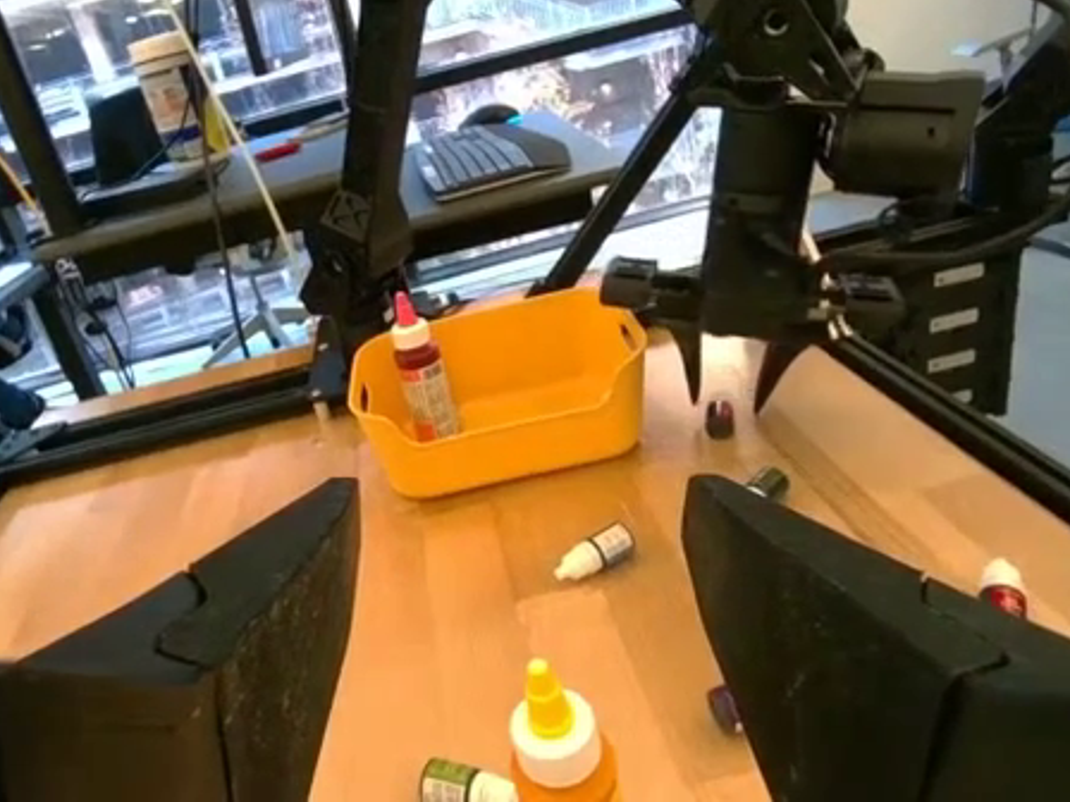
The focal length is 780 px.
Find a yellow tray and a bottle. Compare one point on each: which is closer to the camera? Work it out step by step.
Yellow tray: at (540, 352), depth: about 62.3 cm
Bottle: at (562, 753), depth: about 23.4 cm
Depths: 23.4 < 62.3
Closer: bottle
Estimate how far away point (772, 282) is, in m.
0.46
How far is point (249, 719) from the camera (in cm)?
6.5
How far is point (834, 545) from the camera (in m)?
0.08
